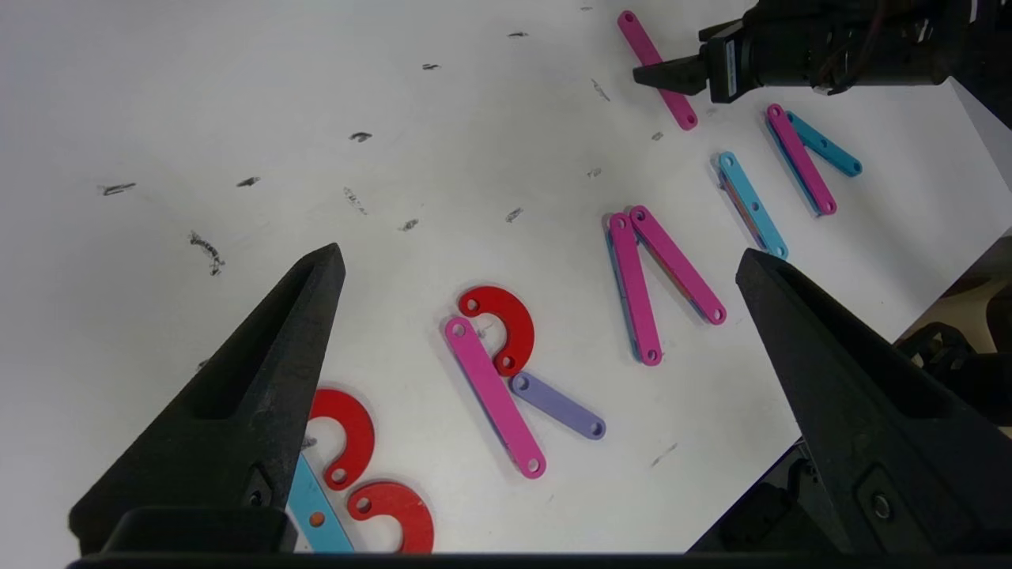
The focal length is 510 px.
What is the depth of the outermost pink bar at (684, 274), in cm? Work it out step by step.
Actual size ≈ 13.0 cm
Endpoints: (632, 208), (722, 322)
Size in pixels = sqrt((722 - 632)^2 + (322 - 208)^2) = 145 px
Depth = focal length * actual size / size in pixels = 510 * 13.0 / 145 = 45.7 cm
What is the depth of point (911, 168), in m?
0.60
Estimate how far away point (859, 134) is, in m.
0.58
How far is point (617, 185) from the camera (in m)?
0.45
